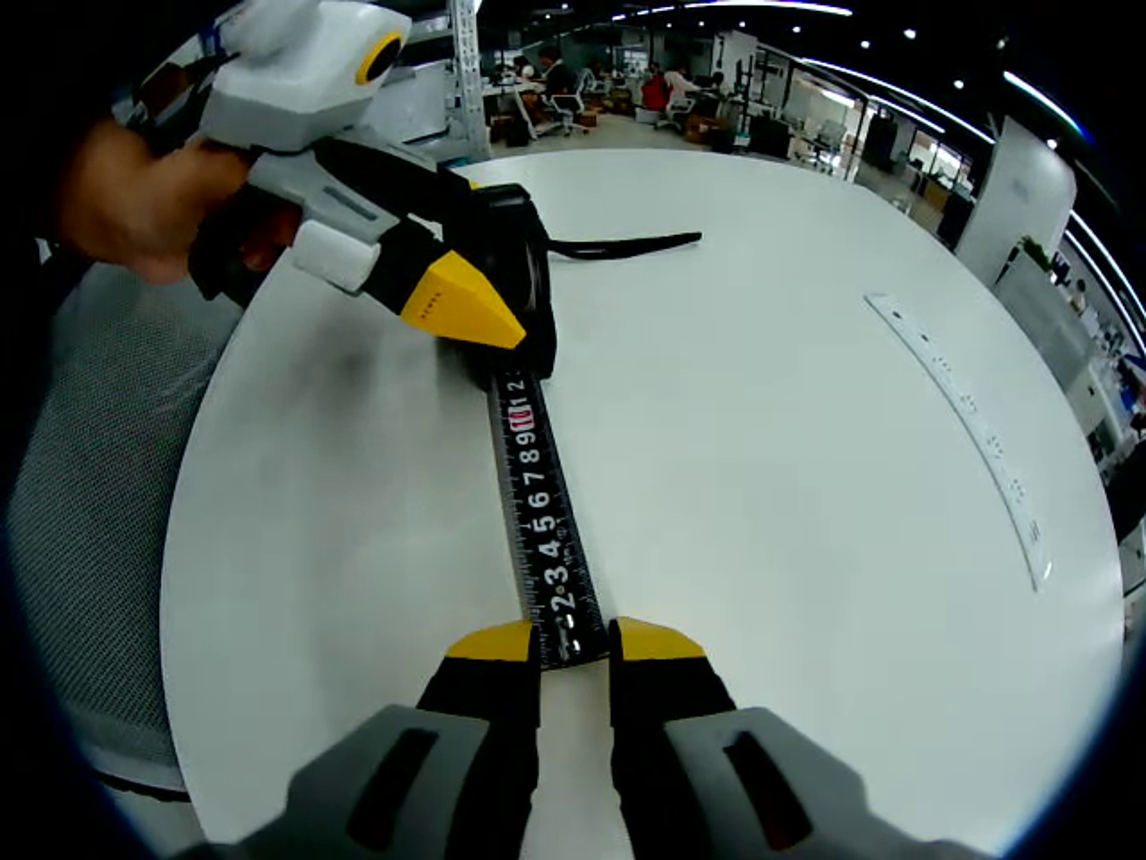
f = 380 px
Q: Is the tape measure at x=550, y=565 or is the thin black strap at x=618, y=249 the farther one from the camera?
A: The thin black strap is more distant.
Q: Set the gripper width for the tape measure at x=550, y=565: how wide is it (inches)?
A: About 0.9 inches across.
